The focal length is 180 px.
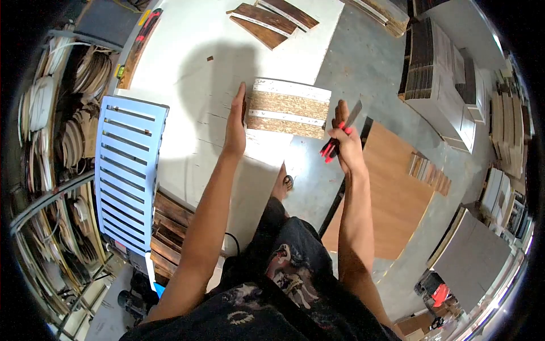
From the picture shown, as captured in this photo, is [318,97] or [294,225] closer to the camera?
[318,97]

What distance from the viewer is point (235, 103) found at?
1.005 feet

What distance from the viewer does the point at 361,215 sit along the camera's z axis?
0.343 meters

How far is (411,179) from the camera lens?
1119mm

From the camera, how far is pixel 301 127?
0.395 m

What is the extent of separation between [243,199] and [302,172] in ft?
2.935

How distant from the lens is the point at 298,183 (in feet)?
4.410

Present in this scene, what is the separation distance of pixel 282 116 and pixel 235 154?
0.460ft

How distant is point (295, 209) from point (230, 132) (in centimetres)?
110.5

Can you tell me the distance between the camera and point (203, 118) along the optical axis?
44.0 cm

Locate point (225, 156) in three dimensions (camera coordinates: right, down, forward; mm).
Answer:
(-96, -44, 345)

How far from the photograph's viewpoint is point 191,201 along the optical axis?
1.633ft

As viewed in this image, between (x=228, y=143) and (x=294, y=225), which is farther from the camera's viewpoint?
(x=294, y=225)

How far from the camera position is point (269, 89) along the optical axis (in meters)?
0.367

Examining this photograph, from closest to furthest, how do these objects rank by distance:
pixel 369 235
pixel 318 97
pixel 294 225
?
pixel 369 235 < pixel 318 97 < pixel 294 225

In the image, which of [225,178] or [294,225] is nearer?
[225,178]

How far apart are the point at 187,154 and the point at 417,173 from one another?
1.616 m

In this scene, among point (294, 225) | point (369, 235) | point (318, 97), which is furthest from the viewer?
point (294, 225)

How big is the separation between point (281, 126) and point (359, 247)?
0.327 meters

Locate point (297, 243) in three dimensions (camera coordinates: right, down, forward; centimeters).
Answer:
(7.8, 20.6, 52.4)

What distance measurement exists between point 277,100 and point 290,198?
1049mm

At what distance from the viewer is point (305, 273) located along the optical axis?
1.243ft

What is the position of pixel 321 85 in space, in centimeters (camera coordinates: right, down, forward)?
(38.4, -73.0, 119.8)
